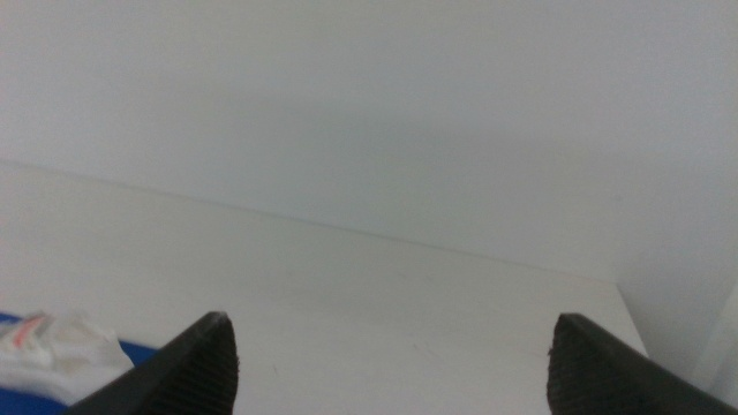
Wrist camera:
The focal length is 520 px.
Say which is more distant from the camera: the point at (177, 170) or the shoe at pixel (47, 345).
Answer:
As for the point at (177, 170) and the shoe at pixel (47, 345), the farther away is the point at (177, 170).
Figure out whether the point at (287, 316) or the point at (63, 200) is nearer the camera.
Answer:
Checking the point at (63, 200) against the point at (287, 316), the one with less depth is the point at (287, 316).
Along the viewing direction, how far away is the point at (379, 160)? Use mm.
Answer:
The estimated depth of the point at (379, 160) from the camera is 620 mm.
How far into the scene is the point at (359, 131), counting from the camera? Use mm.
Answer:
The point at (359, 131) sits 611 mm from the camera.
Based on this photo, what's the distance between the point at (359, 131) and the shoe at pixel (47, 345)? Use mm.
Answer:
The point at (359, 131) and the shoe at pixel (47, 345) sit about 373 mm from each other.
